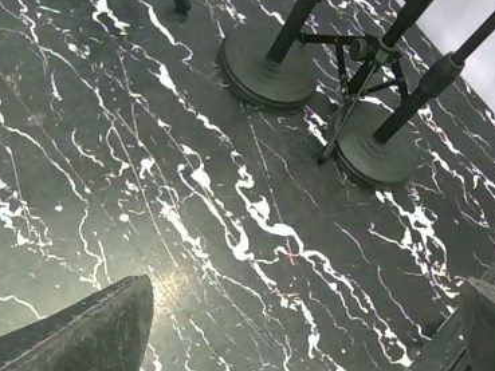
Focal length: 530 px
<question>Relative to the hand, does the round-base stand at (278, 87) fall on the left or right?</question>
<answer>Left</answer>
<question>From where this photo was taken, how far away is the round-base stand at (278, 87)?</question>
<answer>0.541 m</answer>
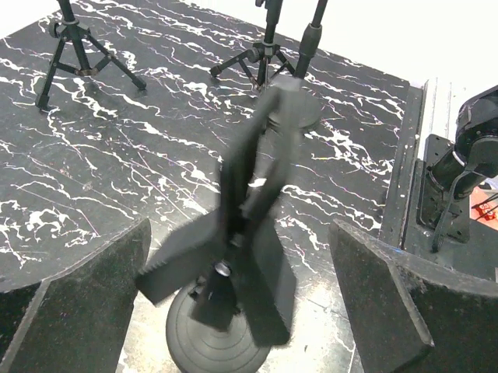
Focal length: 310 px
<question>Relative to the hand, does the round-base stand at (199, 349) fall on the left or right?</question>
<answer>Left</answer>
<question>From where this photo was taken, how far away is the round-base stand at (199, 349)?</question>
<answer>0.288 m</answer>
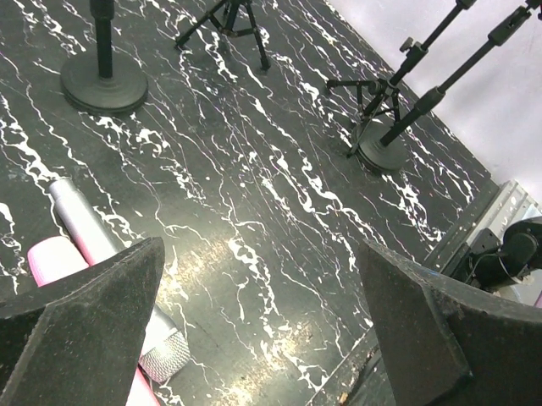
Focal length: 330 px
<question>Relative to the hand, does the microphone at (164, 353) fall on the left or right?</question>
<answer>Left</answer>
<question>From where this photo was taken, how far away is the pink mic at (55, 258)?</question>
<answer>0.306 m</answer>
